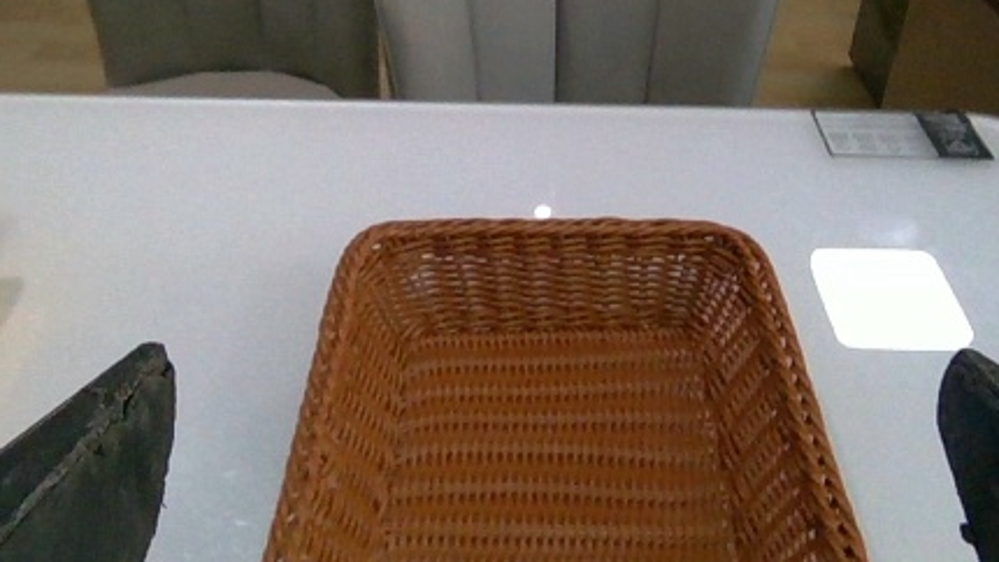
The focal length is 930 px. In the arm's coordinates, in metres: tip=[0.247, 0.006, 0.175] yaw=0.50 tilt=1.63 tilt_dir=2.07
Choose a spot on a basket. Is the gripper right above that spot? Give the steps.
Basket: at (551, 247)
Spot straight below the gripper: below the picture
Offset right in the picture ≈ 0.026 m
Offset up in the picture ≈ 0.383 m
Picture right, in the arm's axes = (cos(yaw), sin(yaw)) = (cos(0.50), sin(0.50)) = (0.878, 0.479)
Picture up, in the arm's axes = (-sin(yaw), cos(yaw)) = (-0.479, 0.878)
Move = offset right × picture right + offset up × picture up = 0.026 × (0.878, 0.479) + 0.383 × (-0.479, 0.878) = (-0.161, 0.349) m
New position = tip + move = (0.247, 0.006) + (-0.161, 0.349) = (0.086, 0.355) m
Distance to move = √((-0.161)² + 0.349²) = 0.384 m
Lined up (within 0.02 m)? 0.384 ≥ 0.02, so no
